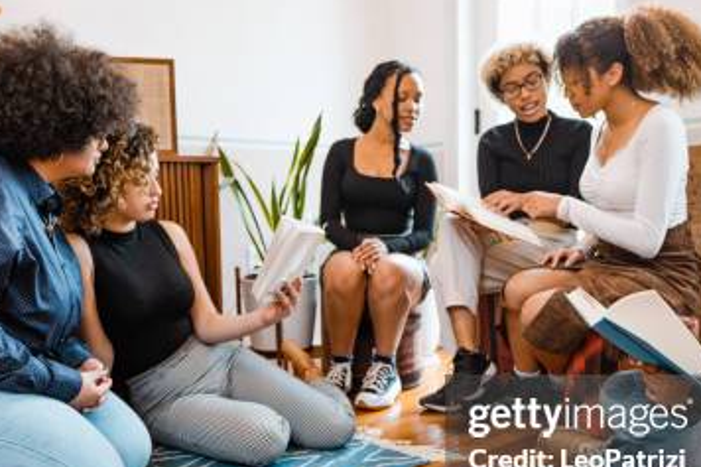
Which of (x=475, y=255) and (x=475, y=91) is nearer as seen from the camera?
(x=475, y=255)

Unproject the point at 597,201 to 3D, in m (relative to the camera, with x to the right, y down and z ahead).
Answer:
(0.65, -0.08, 2.02)

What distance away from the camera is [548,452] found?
6.25 feet

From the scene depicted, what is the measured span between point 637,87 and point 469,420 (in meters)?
1.02

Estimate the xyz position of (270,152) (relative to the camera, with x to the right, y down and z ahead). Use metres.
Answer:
(-0.36, -0.36, 3.42)

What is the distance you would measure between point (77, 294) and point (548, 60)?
5.32ft

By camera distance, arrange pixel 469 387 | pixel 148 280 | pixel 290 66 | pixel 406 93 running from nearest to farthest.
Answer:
1. pixel 148 280
2. pixel 469 387
3. pixel 406 93
4. pixel 290 66

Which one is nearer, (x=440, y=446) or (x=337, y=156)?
(x=440, y=446)

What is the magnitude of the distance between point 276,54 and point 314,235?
1.83m

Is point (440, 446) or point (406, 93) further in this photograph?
point (406, 93)

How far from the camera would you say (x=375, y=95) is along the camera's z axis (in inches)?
107

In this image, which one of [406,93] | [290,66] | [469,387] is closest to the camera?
[469,387]

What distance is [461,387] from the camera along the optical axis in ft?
7.34

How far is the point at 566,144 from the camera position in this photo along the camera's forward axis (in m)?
2.44

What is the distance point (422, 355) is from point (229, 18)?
1658 millimetres

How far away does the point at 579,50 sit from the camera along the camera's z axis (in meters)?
2.04

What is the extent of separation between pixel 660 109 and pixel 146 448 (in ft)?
4.90

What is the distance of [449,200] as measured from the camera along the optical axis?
207 centimetres

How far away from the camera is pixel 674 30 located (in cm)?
201

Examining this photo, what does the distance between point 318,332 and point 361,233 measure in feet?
2.91

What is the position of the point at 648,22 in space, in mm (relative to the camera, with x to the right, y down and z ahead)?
(758, -532, 1997)

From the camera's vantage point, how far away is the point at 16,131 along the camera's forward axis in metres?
1.49

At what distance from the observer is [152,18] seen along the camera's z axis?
3.04 meters
